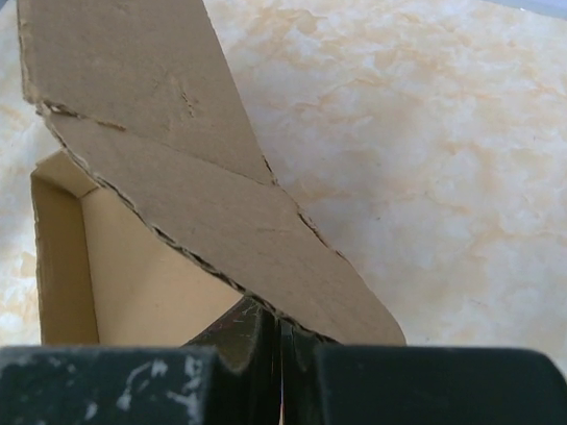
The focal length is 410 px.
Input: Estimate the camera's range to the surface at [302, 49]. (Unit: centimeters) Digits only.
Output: 43.7
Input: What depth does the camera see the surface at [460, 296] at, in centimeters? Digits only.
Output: 32.0
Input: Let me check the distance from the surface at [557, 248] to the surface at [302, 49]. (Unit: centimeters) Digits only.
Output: 30.5
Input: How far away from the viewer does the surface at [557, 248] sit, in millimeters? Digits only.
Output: 313
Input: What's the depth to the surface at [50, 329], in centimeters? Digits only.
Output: 34.5
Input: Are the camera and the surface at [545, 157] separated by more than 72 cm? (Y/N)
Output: N
